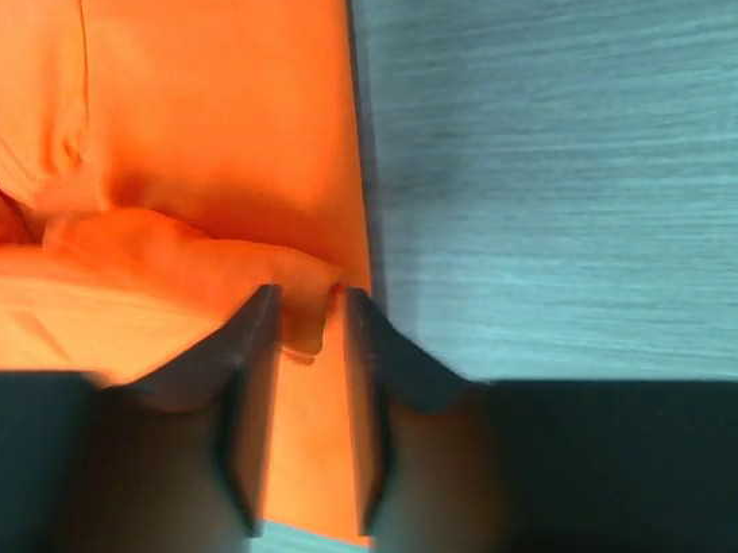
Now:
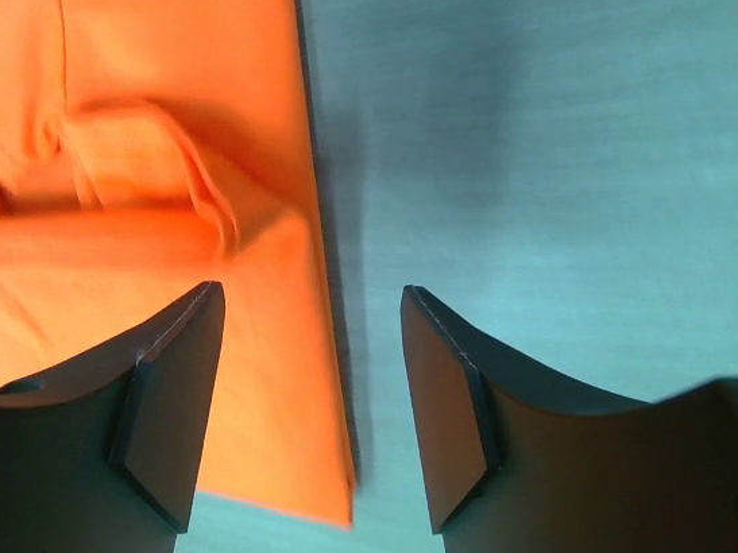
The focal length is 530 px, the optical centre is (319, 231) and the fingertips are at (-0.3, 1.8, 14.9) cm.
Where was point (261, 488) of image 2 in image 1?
[299, 515]
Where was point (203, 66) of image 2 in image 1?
[239, 82]
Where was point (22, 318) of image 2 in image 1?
[45, 338]
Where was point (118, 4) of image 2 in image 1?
[143, 13]
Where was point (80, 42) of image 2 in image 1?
[103, 52]
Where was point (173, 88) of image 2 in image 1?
[206, 102]
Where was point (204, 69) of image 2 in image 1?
[241, 85]
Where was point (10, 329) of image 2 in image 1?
[27, 346]
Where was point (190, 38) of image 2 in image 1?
[226, 50]
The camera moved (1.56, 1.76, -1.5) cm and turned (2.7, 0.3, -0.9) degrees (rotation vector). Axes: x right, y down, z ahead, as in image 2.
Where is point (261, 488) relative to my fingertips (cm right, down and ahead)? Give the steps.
Same point in image 1: (299, 515)
Lens distortion: small
Corrected for the turn = (299, 515) rotated by (-2.7, -0.3, 0.9) degrees = (291, 548)
Parallax in y = 548 - 488 = 60 px
Pixels from centre = 548 - 231 = 317 px
Depth = (focal length * move down - pixels from centre * move ahead) / parallax = (530 * 1.76 - 317 * (-1.5)) / 60 = (932.8 - (-475.5)) / 60 = 1408.3 / 60 = 23.5 cm
Right of the camera = (x - centre x) * depth / focal length = (261 - 319) * 23.5 / 530 = -2.6 cm
Down from the camera = (y - centre y) * depth / focal length = (488 - 231) * 23.5 / 530 = 11.4 cm
Offset = (right, down, depth) - fingertips = (-2.6, 11.4, 23.5) - (-0.3, 1.8, 14.9) = (-2.3, 9.6, 8.6) cm
If I closed now, would that point be between the fingertips? no
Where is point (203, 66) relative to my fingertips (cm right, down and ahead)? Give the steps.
Same point in image 1: (239, 82)
Lens distortion: small
Corrected for the turn = (239, 82) rotated by (-2.7, -0.3, 0.9) degrees = (239, 107)
Parallax in y = 107 - 66 = 41 px
Pixels from centre = 107 - 231 = -124 px
Depth = (focal length * move down - pixels from centre * move ahead) / parallax = (530 * 1.76 - (-124) * (-1.5)) / 41 = (932.8 - 186) / 41 = 746.8 / 41 = 18.2 cm
Right of the camera = (x - centre x) * depth / focal length = (203 - 319) * 18.2 / 530 = -4.0 cm
Down from the camera = (y - centre y) * depth / focal length = (66 - 231) * 18.2 / 530 = -5.7 cm
Offset = (right, down, depth) - fingertips = (-4.0, -5.7, 18.2) - (-0.3, 1.8, 14.9) = (-3.7, -7.5, 3.3) cm
If I closed now, would that point be between the fingertips? no
